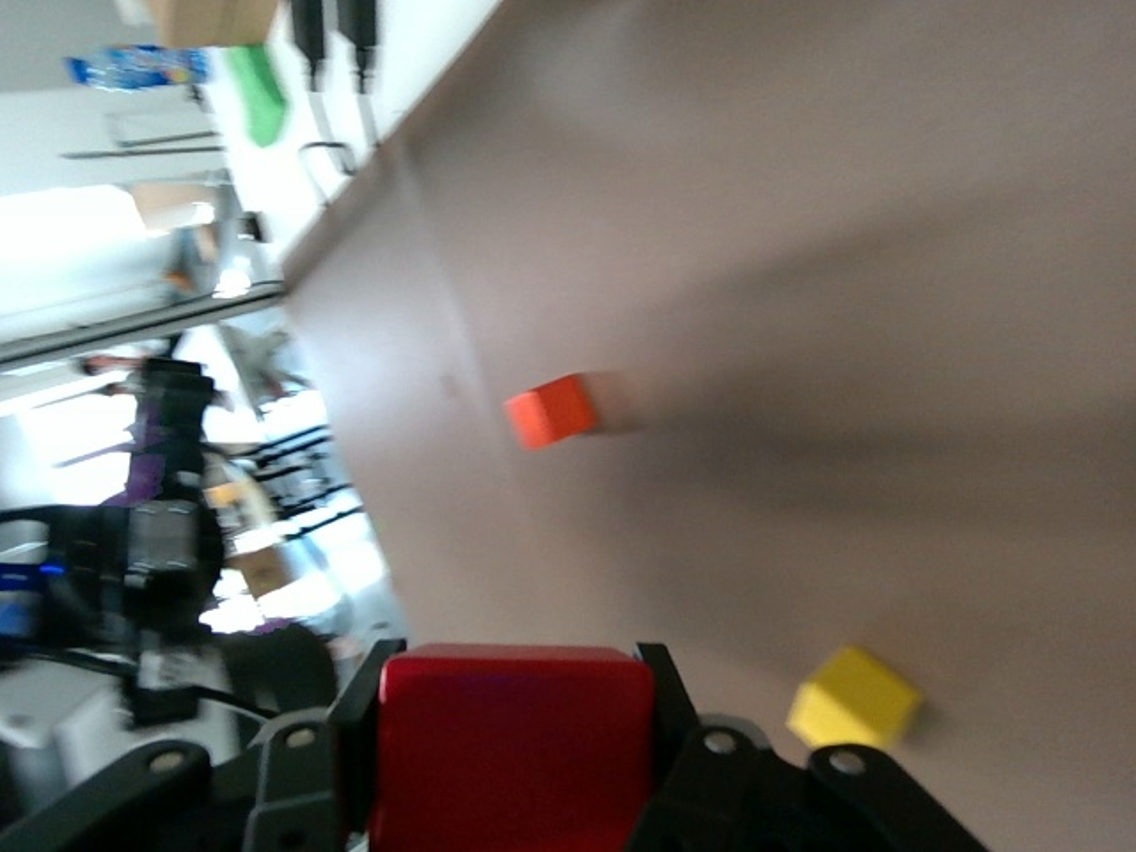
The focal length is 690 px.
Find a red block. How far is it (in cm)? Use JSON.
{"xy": [551, 412], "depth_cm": 58.3}
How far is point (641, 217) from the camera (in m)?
0.468
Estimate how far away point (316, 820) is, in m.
0.089
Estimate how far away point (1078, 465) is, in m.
0.301
